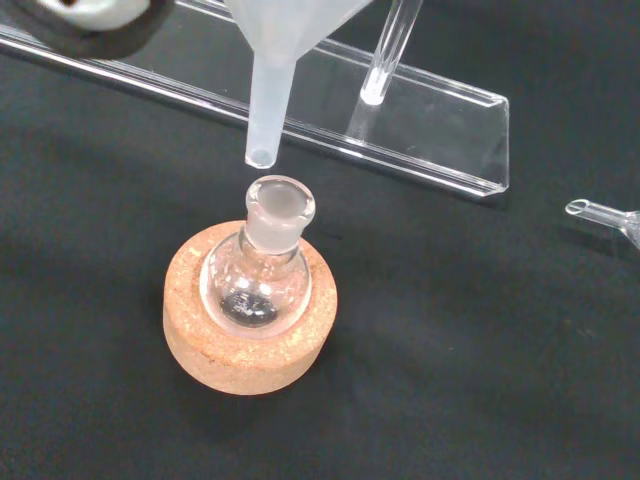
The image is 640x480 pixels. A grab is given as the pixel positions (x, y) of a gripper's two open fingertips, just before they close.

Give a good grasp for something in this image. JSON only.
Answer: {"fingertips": [[211, 206], [336, 266]]}

